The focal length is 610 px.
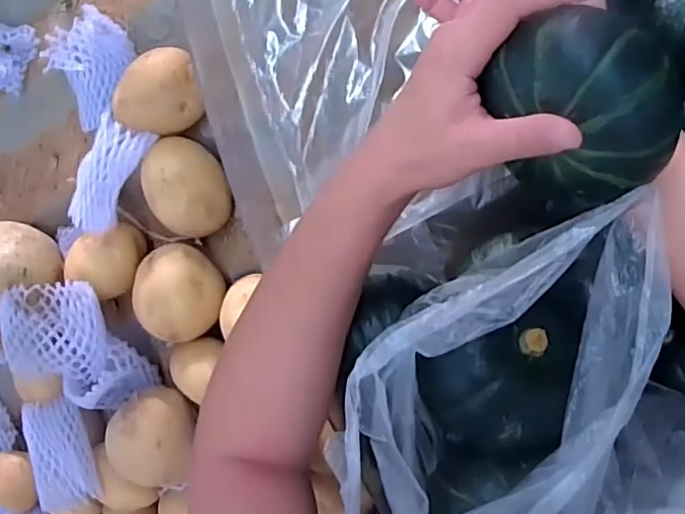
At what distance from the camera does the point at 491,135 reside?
261 mm

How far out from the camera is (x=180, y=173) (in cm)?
42.3

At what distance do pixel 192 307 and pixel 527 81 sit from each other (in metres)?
0.292

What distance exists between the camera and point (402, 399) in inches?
12.44

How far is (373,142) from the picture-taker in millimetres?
303

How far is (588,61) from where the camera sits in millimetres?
236

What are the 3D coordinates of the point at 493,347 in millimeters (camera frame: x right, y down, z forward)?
(77, 47, 306)

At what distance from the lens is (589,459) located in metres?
0.279

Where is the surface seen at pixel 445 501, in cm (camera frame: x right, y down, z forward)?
(5.2, 14.3, 33.2)

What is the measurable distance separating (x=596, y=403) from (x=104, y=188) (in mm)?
360

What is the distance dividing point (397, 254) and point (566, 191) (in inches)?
6.88

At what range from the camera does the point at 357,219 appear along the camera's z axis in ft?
1.017

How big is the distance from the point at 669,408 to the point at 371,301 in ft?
0.671

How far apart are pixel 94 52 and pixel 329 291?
0.990 ft

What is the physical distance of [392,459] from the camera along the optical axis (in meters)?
0.326

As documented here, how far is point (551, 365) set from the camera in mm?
306

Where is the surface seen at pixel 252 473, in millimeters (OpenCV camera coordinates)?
(-56, 118, 322)

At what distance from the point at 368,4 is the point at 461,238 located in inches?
7.19
